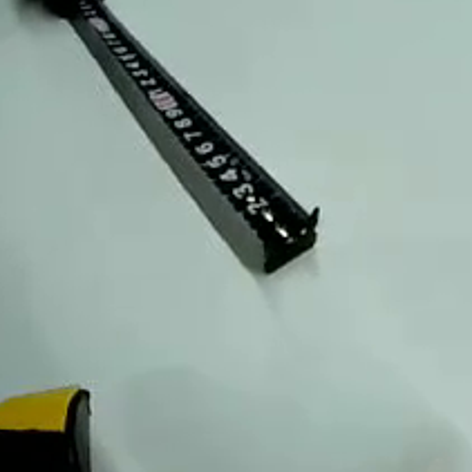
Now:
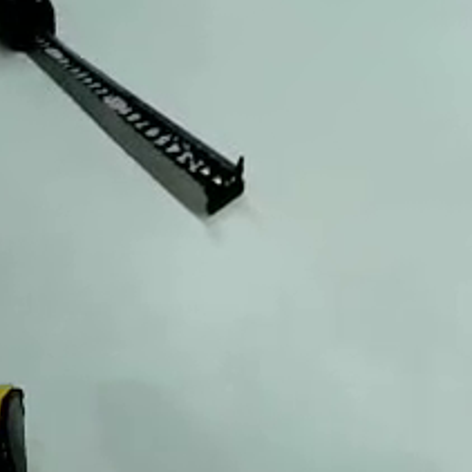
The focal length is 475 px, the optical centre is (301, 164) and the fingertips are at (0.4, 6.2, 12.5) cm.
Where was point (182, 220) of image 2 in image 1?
[230, 268]
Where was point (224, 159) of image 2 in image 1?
[294, 203]
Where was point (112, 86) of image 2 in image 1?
[162, 76]
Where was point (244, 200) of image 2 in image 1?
[312, 254]
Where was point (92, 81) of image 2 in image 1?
[139, 67]
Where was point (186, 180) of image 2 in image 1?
[242, 225]
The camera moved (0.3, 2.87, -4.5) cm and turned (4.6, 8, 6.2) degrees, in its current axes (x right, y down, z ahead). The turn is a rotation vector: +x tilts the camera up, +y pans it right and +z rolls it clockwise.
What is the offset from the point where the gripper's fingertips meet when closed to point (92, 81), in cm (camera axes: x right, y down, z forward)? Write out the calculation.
In image 1: (139, 67)
Lens distortion: too large to triangulate
Estimated depth ~ 29.2 cm
Right of the camera ~ -14.0 cm
Down from the camera ~ -5.6 cm
Offset = (right, down, depth) - fingertips = (-14.0, -5.6, 29.2) - (0.4, 6.2, 12.5) = (-14.4, -11.8, 16.7) cm
Between the fingers? no
